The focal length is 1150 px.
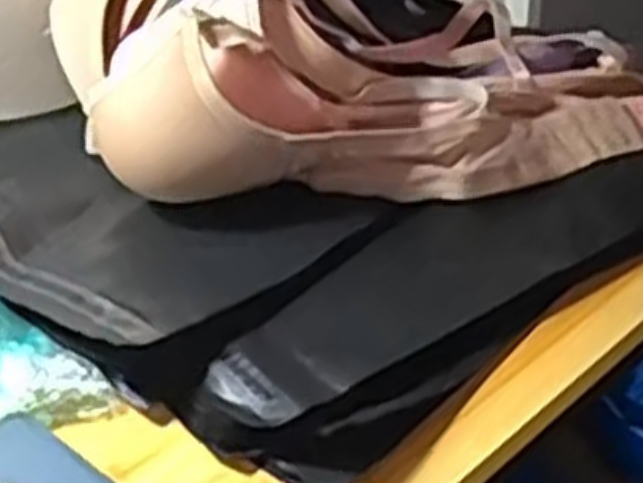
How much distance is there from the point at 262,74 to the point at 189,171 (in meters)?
0.06

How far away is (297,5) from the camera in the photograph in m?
0.61

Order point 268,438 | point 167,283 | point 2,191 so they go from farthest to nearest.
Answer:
point 2,191 > point 167,283 > point 268,438

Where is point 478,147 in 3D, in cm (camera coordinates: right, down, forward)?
(8.7, -5.2, 63.5)

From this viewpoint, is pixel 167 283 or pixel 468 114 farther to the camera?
pixel 468 114

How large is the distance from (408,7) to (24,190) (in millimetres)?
277

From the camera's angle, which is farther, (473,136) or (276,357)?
(473,136)

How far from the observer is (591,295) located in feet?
2.01

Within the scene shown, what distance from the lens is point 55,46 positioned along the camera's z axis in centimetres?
68.4

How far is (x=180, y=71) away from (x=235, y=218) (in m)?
0.10

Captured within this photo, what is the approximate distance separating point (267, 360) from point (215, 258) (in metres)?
0.08

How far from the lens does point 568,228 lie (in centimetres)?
61.1

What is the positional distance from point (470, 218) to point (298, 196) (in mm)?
97

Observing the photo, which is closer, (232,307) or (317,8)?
(232,307)

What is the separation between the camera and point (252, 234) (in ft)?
2.01

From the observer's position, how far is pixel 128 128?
59.2 cm

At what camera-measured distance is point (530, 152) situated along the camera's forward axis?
0.66 m

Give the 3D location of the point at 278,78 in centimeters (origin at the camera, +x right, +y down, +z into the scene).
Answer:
(-2.3, -8.6, 60.1)

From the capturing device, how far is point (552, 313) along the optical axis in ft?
1.96

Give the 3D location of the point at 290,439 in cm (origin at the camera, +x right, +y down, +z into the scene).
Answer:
(-1.4, 8.7, 50.7)

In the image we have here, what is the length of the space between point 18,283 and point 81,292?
3.6 centimetres

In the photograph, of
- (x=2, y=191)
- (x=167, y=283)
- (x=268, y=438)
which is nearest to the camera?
(x=268, y=438)

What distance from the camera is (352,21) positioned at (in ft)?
2.10
